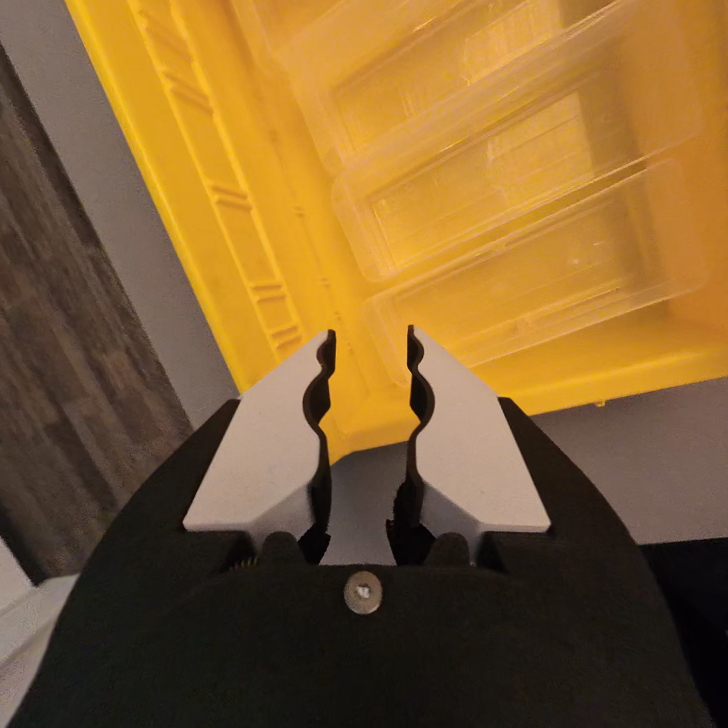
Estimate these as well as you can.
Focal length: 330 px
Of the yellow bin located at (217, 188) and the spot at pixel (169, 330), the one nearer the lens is the yellow bin located at (217, 188).
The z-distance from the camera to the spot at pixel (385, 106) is 18.7 cm.
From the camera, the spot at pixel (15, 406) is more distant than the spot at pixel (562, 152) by 133.6 cm.
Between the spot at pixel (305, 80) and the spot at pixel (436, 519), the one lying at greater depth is the spot at pixel (305, 80).
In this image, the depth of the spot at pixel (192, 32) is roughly 16.0 cm.
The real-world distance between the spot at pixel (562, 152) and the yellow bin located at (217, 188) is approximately 17.5 cm.
